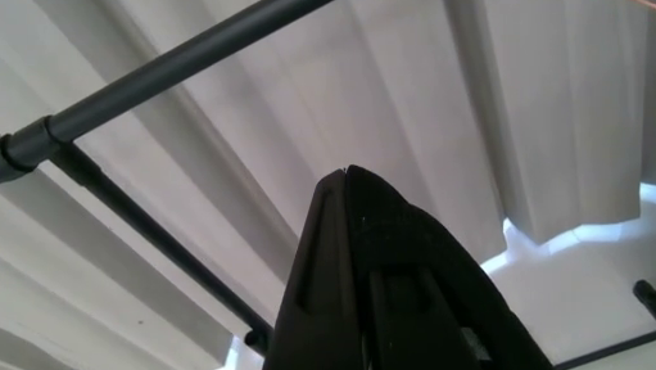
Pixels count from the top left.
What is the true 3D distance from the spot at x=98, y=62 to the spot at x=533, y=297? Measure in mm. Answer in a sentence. Measured point to point, the spot at x=98, y=62 and the spot at x=533, y=297 are 1225mm apart.
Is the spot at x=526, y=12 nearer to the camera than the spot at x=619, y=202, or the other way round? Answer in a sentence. Of the spot at x=619, y=202 and the spot at x=526, y=12, the camera is closer to the spot at x=526, y=12.
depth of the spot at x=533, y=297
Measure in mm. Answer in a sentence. The range from the camera to the spot at x=533, y=297 is 1190mm.
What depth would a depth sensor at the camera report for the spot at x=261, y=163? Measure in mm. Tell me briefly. The depth of the spot at x=261, y=163 is 953mm.
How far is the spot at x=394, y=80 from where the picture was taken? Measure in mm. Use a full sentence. The distance from the camera to the spot at x=394, y=80 comes out to 859mm.
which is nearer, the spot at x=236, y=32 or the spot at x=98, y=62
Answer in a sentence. Of the spot at x=236, y=32 and the spot at x=98, y=62, nearest the camera position is the spot at x=236, y=32.
